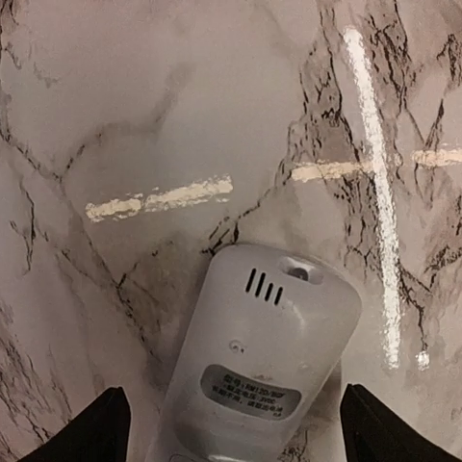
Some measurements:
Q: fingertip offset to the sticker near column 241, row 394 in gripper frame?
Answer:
right: 0.2 centimetres / up: 1.6 centimetres / back: 0.7 centimetres
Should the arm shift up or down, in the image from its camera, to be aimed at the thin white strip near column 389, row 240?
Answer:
up
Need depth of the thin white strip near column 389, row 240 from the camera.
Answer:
9.0 centimetres
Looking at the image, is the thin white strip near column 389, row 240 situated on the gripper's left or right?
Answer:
right
